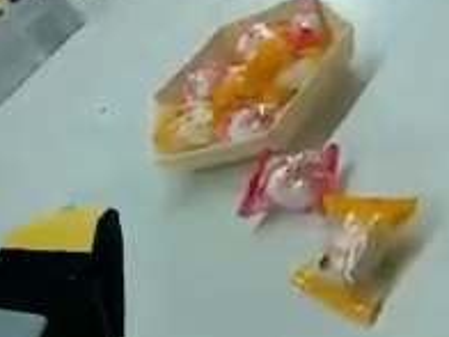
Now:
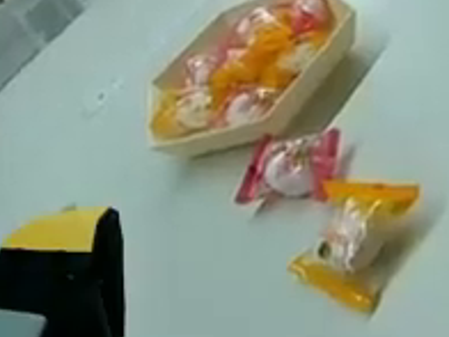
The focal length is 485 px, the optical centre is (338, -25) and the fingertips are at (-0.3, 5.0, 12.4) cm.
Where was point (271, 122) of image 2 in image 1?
[272, 137]
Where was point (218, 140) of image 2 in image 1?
[220, 155]
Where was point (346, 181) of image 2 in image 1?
[346, 196]
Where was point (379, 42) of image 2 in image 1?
[376, 57]
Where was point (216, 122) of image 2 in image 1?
[218, 137]
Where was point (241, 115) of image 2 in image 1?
[243, 130]
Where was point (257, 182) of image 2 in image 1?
[259, 196]
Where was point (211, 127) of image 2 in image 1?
[213, 142]
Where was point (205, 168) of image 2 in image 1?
[207, 182]
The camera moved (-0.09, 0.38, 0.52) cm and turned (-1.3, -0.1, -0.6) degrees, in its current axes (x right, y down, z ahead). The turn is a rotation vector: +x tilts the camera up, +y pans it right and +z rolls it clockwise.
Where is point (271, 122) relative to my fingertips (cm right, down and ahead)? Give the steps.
In image 1: (272, 137)
Lens distortion: small
With the camera's turn undone = (272, 137) rotated by (1.3, 0.1, 0.6) degrees = (272, 124)
Parallax in y = 124 - 122 = 2 px, too small to triangulate
Estimated depth ~ 31.3 cm
Right of the camera ~ -4.5 cm
Down from the camera ~ 9.8 cm
From the fingertips = (right, down, depth) - fingertips = (-4.5, 9.8, 31.3) - (-0.3, 5.0, 12.4) = (-4.2, 4.8, 18.9) cm
Between the fingers? no
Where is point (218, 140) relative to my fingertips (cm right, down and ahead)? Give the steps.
In image 1: (220, 155)
Lens distortion: too large to triangulate
Estimated depth ~ 33.1 cm
Right of the camera ~ -8.7 cm
Down from the camera ~ 12.0 cm
From the fingertips = (right, down, depth) - fingertips = (-8.7, 12.0, 33.1) - (-0.3, 5.0, 12.4) = (-8.4, 7.0, 20.7) cm
Between the fingers? no
